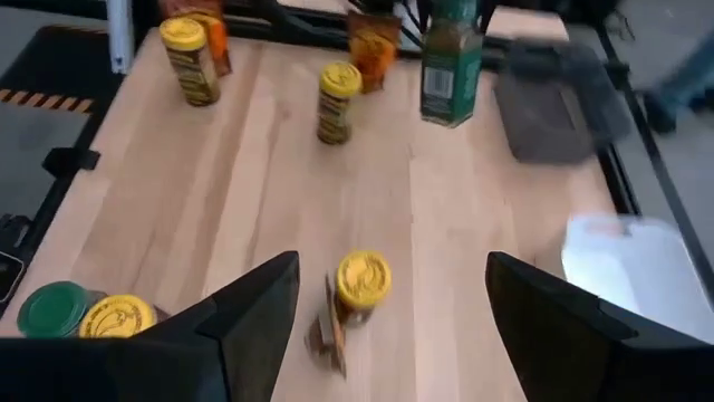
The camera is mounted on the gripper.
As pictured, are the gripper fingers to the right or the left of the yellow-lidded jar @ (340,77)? right
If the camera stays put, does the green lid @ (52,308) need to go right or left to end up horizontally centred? right
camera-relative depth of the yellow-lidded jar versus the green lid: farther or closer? farther
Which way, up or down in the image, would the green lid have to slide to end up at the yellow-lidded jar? up
